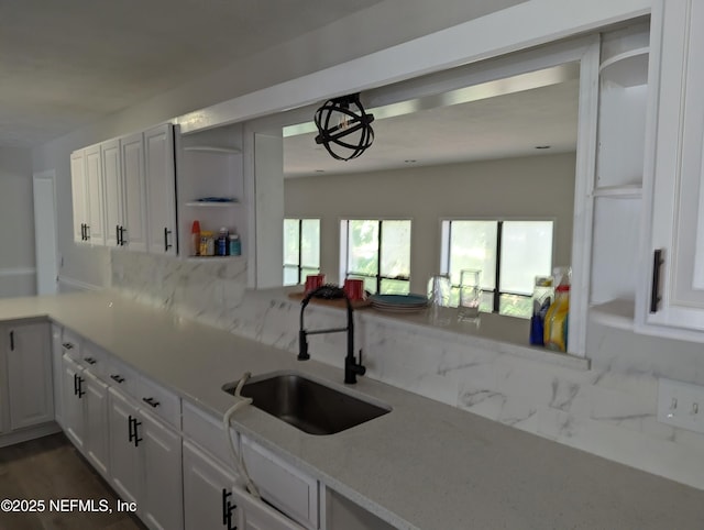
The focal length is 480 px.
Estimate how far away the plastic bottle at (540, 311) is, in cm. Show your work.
Edges: (546, 276), (536, 346)
Physical span ≈ 22.9 cm
Span in pixels = √((546 − 536)² + (346 − 276)²) = 71 px
Distance from the camera = focal length × physical span ÷ span in pixels = 480 × 22.9 ÷ 71 = 154.8 cm
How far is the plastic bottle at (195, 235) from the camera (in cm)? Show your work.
Edges: (196, 220), (196, 256)
Physical span ≈ 20.2 cm
Span in pixels = 256 − 220 = 36 px
Distance from the camera = focal length × physical span ÷ span in pixels = 480 × 20.2 ÷ 36 = 269.3 cm
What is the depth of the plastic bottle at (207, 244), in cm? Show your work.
Edges: (207, 230), (207, 256)
Physical span ≈ 14.3 cm
Span in pixels = 256 − 230 = 26 px
Distance from the camera = focal length × physical span ÷ span in pixels = 480 × 14.3 ÷ 26 = 264.0 cm
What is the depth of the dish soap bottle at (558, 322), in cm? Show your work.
Edges: (561, 284), (556, 350)
Physical span ≈ 20.9 cm
Span in pixels = √((561 − 556)² + (350 − 284)²) = 66 px
Distance from the camera = focal length × physical span ÷ span in pixels = 480 × 20.9 ÷ 66 = 152.0 cm
